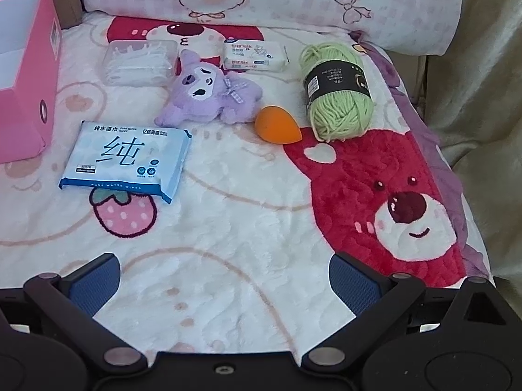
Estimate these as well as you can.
Comparing the real sizes of the wet-wipe pack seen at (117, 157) and the orange sponge egg, the larger is the wet-wipe pack.
To place the wet-wipe pack at the orange sponge egg, the robot would have to move it horizontally to the right in the image.
Given the location of the purple plush toy seen at (204, 95), the move that brings the wet-wipe pack seen at (117, 157) there in camera terms is 85 mm to the right, 70 mm up and 35 mm forward.
